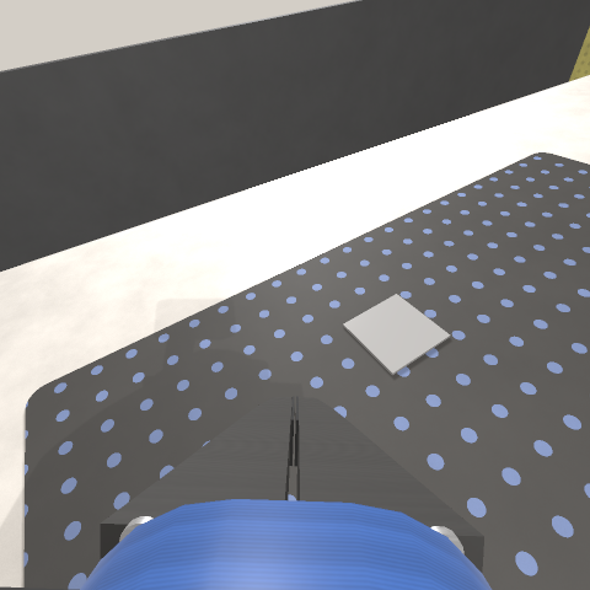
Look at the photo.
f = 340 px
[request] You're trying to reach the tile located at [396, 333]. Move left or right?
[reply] right
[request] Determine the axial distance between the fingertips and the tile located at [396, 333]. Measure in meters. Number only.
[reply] 0.168
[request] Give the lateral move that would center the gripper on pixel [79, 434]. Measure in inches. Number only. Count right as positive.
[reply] -6.5
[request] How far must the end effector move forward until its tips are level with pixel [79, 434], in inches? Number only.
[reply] 5.2
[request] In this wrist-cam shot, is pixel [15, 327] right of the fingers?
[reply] No.
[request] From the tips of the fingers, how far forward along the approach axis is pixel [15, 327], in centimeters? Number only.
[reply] 23.4
